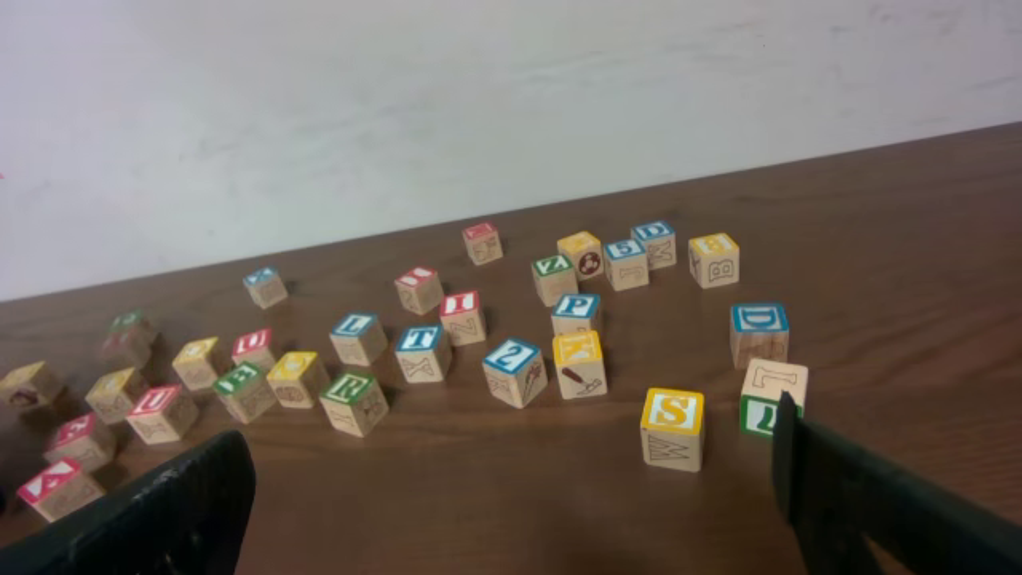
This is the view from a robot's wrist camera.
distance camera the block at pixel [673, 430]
26.6 centimeters
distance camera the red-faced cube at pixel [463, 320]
40.4 centimeters
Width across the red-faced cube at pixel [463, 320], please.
3.1 centimeters
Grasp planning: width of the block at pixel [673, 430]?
3.2 centimeters
